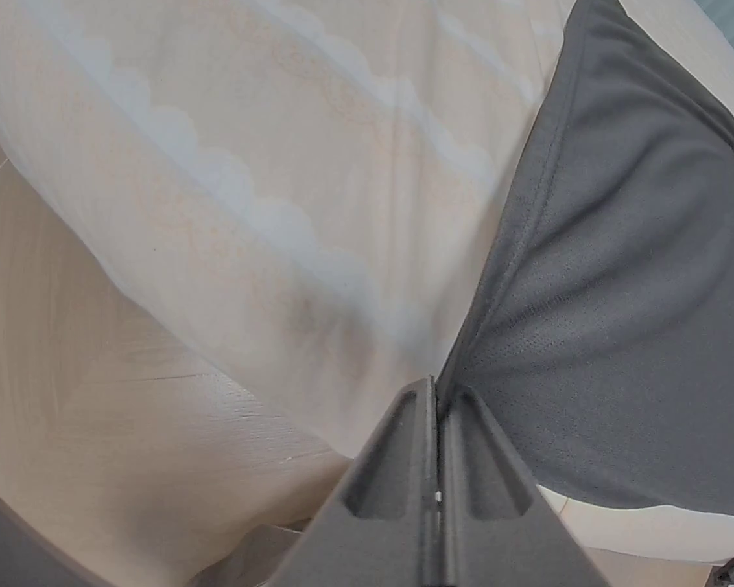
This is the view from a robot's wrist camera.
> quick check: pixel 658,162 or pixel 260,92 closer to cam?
pixel 260,92
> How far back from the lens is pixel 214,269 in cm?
11.5 centimeters
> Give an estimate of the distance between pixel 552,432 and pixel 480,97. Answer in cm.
16.2 centimeters
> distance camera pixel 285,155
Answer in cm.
11.8 centimeters
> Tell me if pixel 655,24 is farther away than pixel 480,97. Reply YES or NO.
YES
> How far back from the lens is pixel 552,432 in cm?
12.6 centimeters
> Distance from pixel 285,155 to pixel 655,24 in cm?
52.8 centimeters
